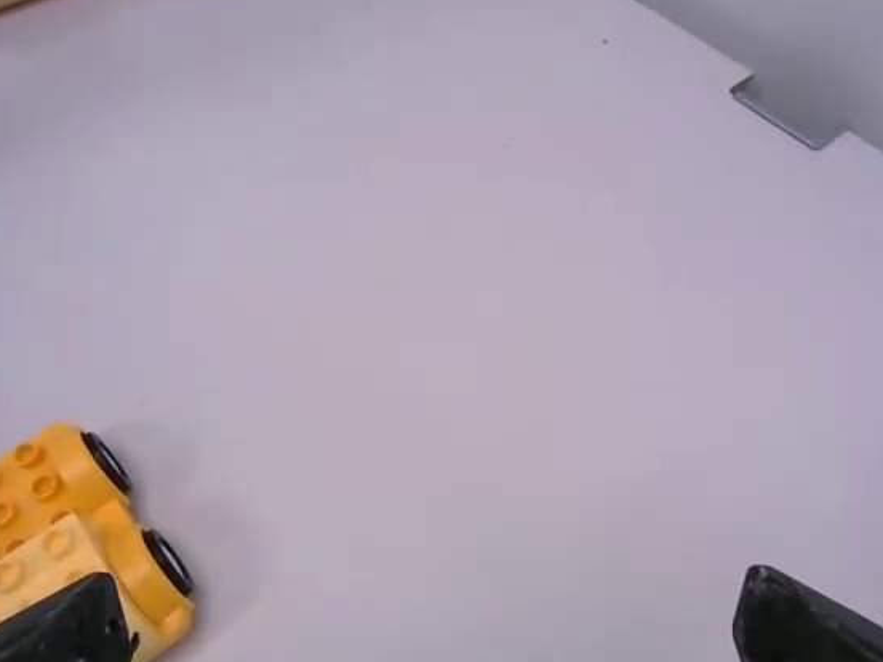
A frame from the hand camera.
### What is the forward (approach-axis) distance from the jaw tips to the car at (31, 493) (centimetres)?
Roughly 10.8 centimetres ahead of the tips.

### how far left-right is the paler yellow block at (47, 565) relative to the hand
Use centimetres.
11.9 centimetres left to line up with the paler yellow block at (47, 565).

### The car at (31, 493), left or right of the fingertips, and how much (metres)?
Around 0.141 metres left.

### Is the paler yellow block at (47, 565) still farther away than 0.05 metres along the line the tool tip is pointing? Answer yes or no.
yes

